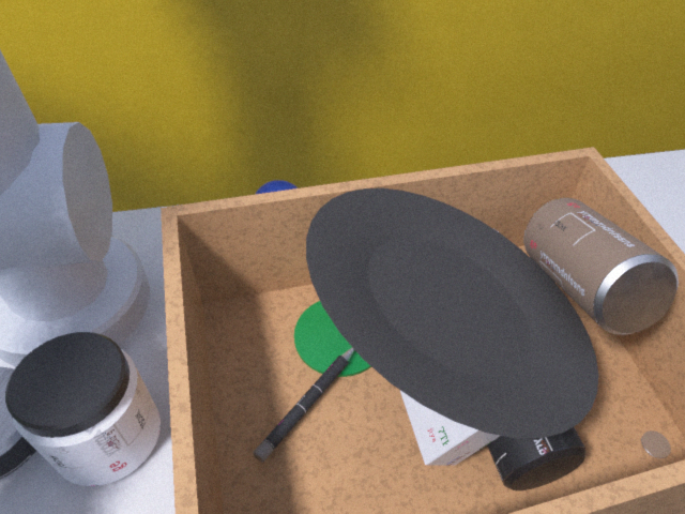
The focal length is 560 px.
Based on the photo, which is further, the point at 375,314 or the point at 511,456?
the point at 511,456

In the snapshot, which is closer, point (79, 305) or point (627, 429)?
point (627, 429)

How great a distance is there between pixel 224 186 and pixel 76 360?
526 millimetres

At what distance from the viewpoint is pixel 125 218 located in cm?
61.8

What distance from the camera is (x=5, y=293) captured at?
0.464m

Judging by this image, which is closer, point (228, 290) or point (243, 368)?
point (243, 368)

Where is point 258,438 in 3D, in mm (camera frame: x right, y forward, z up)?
(-67, 452, -145)

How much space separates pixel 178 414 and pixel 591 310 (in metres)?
0.285

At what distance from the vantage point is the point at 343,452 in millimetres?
444

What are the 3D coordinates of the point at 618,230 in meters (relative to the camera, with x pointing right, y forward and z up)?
(0.207, 0.404, 0.020)

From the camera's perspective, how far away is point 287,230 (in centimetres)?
49.4

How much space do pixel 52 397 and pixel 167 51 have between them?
1.591 feet

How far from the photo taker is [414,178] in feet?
1.600

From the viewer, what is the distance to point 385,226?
1.415 feet

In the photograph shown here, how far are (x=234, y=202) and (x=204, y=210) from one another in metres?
0.024

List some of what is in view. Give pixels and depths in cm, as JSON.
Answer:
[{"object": "can", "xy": [600, 266], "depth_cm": 37.9}, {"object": "plate", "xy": [452, 313], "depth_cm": 39.0}, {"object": "marker", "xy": [302, 407], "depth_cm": 45.4}, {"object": "coin", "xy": [655, 444], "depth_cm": 44.4}]

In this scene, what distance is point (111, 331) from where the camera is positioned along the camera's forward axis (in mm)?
493

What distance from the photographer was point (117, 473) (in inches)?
16.59
